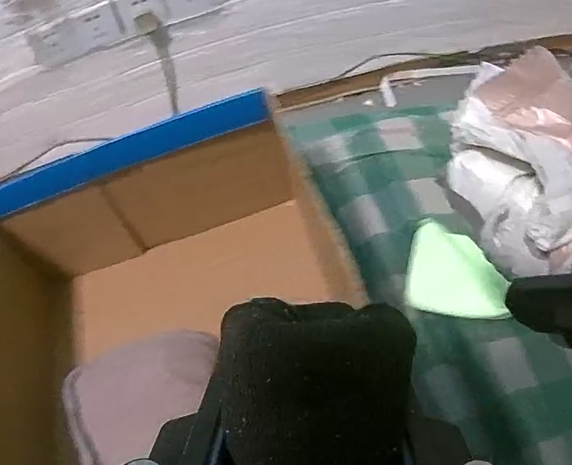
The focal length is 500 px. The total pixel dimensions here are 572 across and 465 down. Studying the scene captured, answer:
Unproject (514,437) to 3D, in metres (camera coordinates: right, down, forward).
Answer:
(0.129, 0.116, 0.247)

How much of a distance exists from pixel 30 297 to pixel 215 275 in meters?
0.146

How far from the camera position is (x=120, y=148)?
0.307 m

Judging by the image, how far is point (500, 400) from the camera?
0.261 m

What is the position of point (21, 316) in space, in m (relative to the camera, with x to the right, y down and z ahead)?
(-0.193, 0.059, 0.326)

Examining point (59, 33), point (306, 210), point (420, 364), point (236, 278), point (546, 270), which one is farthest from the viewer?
point (59, 33)

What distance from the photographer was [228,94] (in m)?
0.962

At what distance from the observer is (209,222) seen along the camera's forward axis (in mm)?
379

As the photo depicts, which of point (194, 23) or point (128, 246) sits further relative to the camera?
point (194, 23)

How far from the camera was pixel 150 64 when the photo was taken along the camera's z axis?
867 mm

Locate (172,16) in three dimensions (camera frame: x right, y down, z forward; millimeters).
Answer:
(-200, -375, 803)

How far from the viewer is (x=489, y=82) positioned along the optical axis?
0.131 meters

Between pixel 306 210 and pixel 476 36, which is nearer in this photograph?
pixel 306 210

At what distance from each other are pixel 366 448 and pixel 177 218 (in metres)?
0.306

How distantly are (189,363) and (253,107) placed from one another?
0.535 feet

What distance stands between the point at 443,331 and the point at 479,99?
19.4cm

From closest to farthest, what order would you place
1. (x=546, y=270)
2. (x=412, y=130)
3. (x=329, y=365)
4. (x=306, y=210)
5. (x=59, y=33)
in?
1. (x=329, y=365)
2. (x=546, y=270)
3. (x=306, y=210)
4. (x=412, y=130)
5. (x=59, y=33)

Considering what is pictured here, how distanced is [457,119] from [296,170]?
0.485 feet

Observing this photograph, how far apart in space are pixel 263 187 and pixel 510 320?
196 millimetres

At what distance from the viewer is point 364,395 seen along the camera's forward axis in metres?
0.085

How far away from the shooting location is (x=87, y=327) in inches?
14.07

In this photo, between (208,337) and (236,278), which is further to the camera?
(236,278)

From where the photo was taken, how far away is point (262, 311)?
0.317ft
